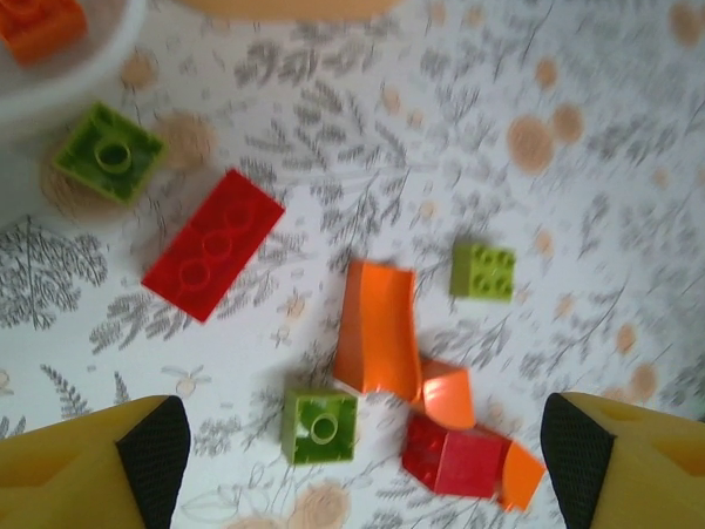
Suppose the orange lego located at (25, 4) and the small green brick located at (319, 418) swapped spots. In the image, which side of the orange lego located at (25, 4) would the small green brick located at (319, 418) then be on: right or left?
left
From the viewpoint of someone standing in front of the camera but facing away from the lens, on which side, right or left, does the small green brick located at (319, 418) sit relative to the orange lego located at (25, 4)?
right
